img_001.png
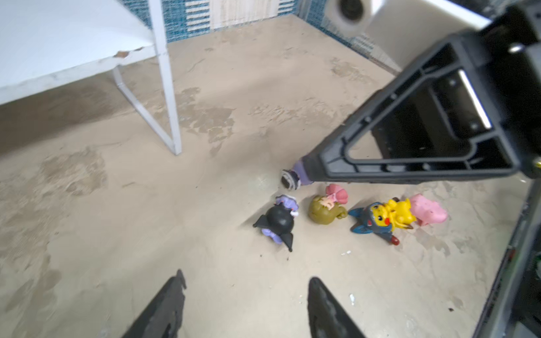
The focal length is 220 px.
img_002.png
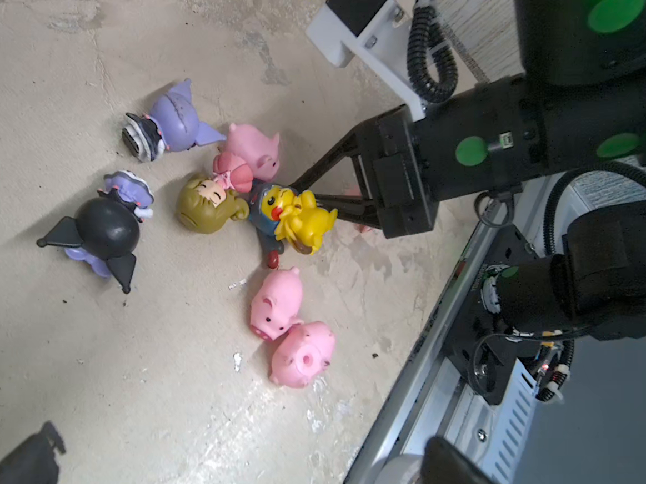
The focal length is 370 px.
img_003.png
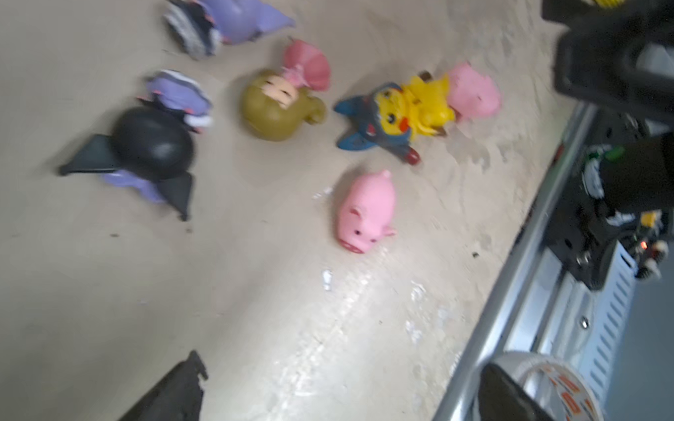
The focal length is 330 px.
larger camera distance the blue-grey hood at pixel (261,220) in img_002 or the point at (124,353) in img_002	the blue-grey hood at pixel (261,220) in img_002
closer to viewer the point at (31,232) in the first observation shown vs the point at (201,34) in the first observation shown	the point at (31,232) in the first observation shown
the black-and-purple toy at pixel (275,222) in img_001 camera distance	27 centimetres
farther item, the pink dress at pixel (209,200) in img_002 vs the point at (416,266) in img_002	the point at (416,266) in img_002
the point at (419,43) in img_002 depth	22 centimetres
